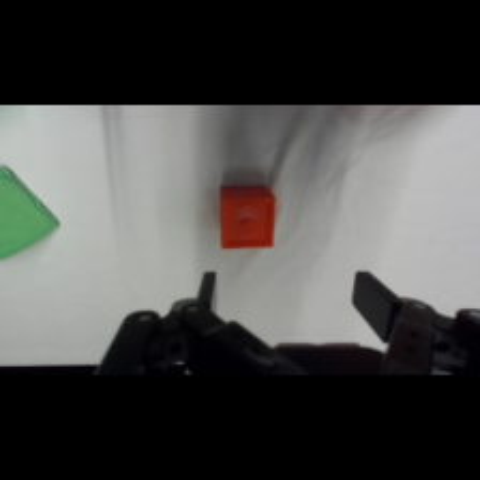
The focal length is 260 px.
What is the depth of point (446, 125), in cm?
29.0
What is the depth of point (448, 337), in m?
0.10
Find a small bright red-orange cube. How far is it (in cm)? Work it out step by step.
Position in the image: (247, 217)
Opposite edges: (221, 217), (273, 217)
Apparent size = 273 - 221 = 52 px
Physical size ≈ 5.3 cm
Distance = focal length · physical size / apparent size = 260 · 5.3 / 52 = 26.5 cm
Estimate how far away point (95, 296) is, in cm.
35.1
